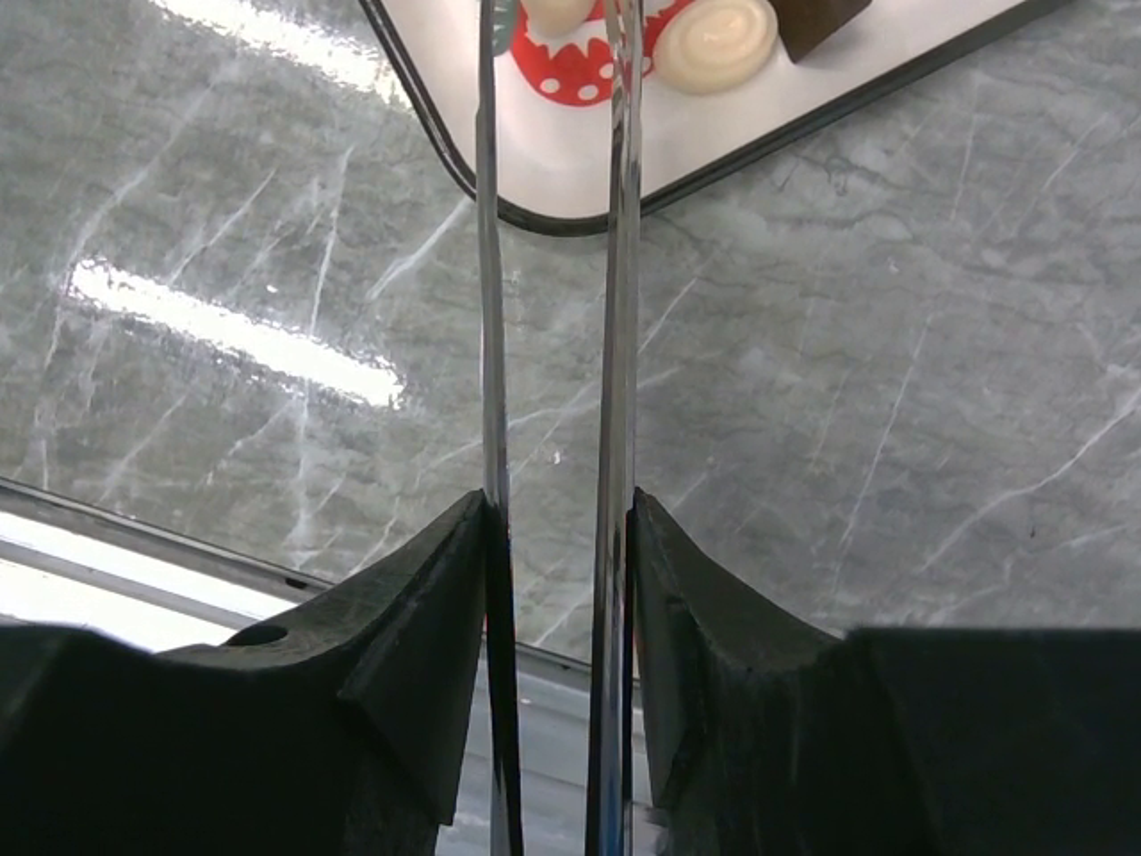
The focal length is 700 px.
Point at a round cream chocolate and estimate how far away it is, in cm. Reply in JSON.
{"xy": [722, 40], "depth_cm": 21.3}
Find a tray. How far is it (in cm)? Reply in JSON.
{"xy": [589, 134], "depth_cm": 22.5}
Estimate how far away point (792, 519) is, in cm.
26.2
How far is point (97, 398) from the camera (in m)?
0.24
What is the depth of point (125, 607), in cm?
25.3
